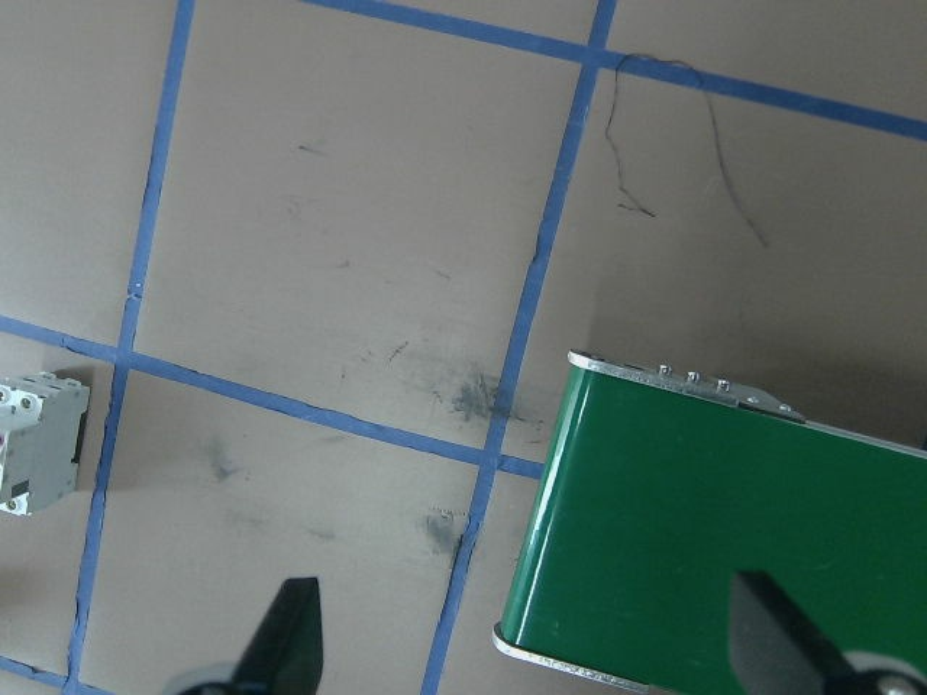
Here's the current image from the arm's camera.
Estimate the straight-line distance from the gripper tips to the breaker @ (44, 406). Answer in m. 0.352
